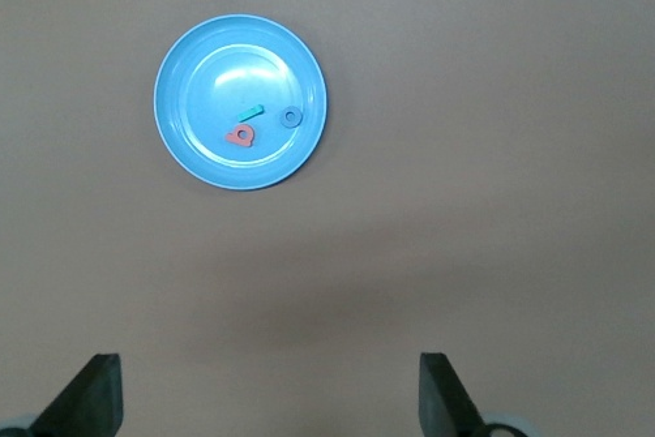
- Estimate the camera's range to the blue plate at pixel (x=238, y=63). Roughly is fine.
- 589 millimeters
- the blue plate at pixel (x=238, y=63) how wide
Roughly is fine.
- 200 millimeters
